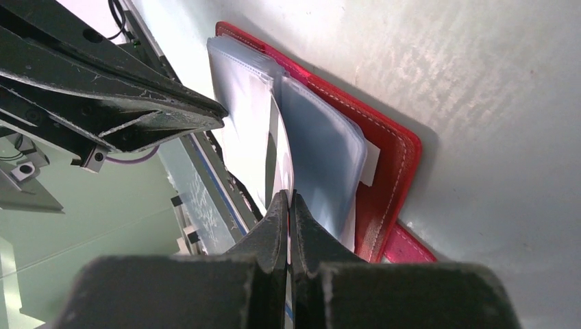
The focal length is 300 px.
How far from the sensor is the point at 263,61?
5.80 inches

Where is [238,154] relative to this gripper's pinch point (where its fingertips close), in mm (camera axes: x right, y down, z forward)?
(-38, -24, 63)

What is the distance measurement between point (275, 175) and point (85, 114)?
0.393 ft

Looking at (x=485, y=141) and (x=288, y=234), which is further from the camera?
(x=288, y=234)

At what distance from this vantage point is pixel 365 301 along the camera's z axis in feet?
0.100

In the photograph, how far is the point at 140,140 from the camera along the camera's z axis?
201 millimetres

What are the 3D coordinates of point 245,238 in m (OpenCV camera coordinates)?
(-0.014, 0.022, 0.088)

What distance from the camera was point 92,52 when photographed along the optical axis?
0.512 feet

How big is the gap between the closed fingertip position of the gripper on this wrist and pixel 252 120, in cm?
5.0

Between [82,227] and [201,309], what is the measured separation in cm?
178.8

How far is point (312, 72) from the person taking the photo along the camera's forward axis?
13.1 cm

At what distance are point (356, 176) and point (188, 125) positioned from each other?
11.7cm

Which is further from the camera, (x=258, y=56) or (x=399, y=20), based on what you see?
(x=258, y=56)

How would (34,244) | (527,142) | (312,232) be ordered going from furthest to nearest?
(34,244), (312,232), (527,142)

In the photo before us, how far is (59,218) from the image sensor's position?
1.371 metres

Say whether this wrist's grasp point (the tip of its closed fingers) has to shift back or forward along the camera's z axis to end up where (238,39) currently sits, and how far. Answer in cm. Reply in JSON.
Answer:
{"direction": "forward", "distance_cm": 2.4}

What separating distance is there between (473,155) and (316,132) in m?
0.065

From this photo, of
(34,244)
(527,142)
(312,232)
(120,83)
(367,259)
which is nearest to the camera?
(527,142)

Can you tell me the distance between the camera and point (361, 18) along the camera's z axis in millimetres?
98

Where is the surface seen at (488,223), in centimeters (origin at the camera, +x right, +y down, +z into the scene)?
(5.7, 1.7, 8.5)

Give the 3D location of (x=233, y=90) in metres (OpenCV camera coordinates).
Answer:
(-0.035, -0.043, 0.171)

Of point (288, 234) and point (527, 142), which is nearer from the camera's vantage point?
point (527, 142)

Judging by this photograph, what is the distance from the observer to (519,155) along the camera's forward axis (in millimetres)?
72

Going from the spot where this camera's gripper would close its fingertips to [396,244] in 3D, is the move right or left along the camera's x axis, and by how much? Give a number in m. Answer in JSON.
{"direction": "right", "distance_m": 0.044}

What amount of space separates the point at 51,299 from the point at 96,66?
198.7cm

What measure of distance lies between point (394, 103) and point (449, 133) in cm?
2.1

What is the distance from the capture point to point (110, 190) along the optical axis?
144.2 centimetres
